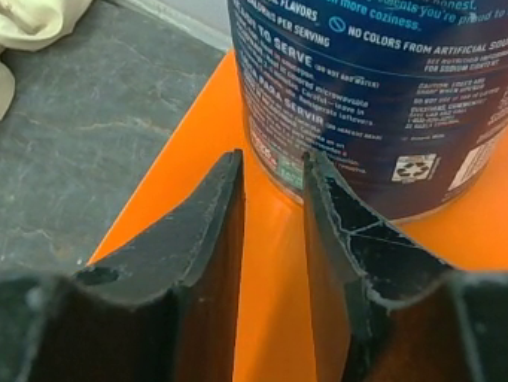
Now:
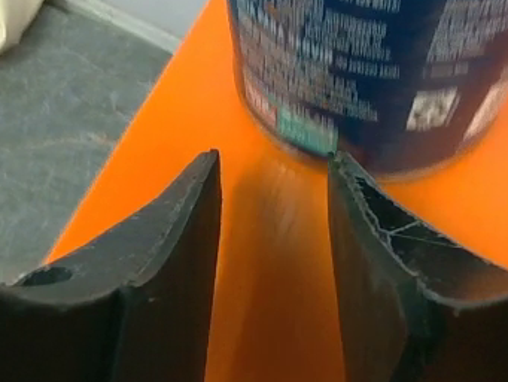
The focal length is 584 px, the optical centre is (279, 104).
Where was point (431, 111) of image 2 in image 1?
moved
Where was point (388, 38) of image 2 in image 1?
moved
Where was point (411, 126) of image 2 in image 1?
moved
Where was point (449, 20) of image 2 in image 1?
moved
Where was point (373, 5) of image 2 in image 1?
moved
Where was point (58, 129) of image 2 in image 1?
[107, 113]
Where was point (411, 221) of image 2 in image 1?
on the gripper
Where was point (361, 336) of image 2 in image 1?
on the gripper
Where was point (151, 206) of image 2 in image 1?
on the gripper
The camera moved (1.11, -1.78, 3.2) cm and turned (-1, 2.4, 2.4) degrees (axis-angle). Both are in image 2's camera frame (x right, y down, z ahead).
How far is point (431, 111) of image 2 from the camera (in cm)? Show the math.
Match in image 1: it moved, so can't triangulate
Estimated depth: about 12.9 cm
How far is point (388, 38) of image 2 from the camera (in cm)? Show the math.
Match in image 1: it moved, so can't triangulate
Estimated depth: about 10.7 cm
